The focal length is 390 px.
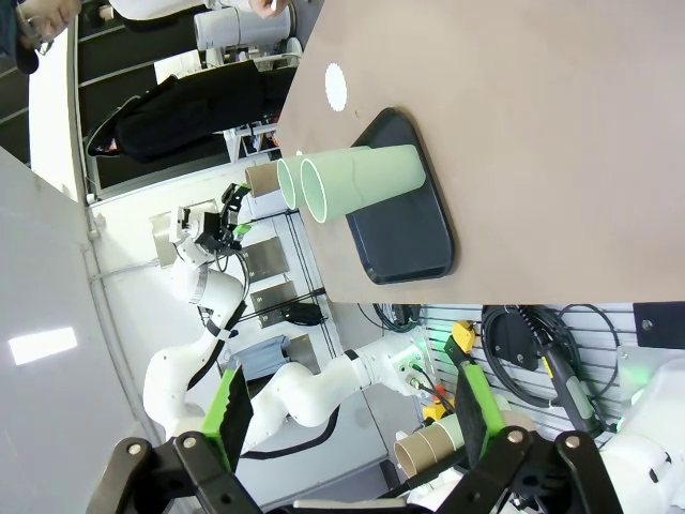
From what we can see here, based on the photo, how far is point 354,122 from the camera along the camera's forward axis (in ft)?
2.219

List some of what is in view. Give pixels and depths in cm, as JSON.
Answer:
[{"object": "table", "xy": [514, 129], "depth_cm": 35.6}]

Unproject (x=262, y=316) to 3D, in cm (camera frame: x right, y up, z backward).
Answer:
(-84.8, -51.4, -397.2)

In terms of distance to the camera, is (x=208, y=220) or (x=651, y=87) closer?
(x=651, y=87)

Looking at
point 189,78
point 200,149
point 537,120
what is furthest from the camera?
point 200,149

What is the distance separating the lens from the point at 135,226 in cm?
379.2

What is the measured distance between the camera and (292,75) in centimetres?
237.4

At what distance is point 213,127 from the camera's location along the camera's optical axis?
2270 mm

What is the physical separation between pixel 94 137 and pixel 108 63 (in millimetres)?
2655

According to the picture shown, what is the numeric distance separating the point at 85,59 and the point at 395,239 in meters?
4.985

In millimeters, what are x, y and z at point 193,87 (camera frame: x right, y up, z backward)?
(-923, 1096, -2084)

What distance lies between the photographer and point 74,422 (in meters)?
2.106

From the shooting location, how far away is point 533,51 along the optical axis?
29.4 centimetres

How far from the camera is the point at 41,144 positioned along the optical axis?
127.42 inches

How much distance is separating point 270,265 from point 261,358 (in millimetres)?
1005

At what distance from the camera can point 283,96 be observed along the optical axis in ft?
7.632

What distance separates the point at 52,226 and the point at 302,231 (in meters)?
2.635

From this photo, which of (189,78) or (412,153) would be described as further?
(189,78)
